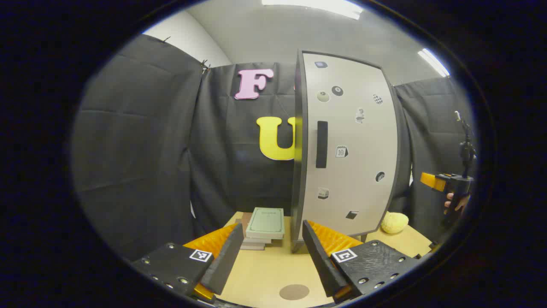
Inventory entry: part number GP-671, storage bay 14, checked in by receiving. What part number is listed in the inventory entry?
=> The part number listed is GP-671.
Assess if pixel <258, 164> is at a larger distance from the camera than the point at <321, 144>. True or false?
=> True
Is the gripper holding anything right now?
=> No, its jaws are apart with nothing between them.
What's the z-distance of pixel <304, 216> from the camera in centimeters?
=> Approximately 39.9 cm.
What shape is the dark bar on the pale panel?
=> It is a tall, narrow rectangle.
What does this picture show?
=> A fisheye view shows a robot gripper over a light wooden table, facing a pale panel dotted with stickers, a small stack of flat items, and black curtains with large letters on them.
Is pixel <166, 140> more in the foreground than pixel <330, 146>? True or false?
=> False
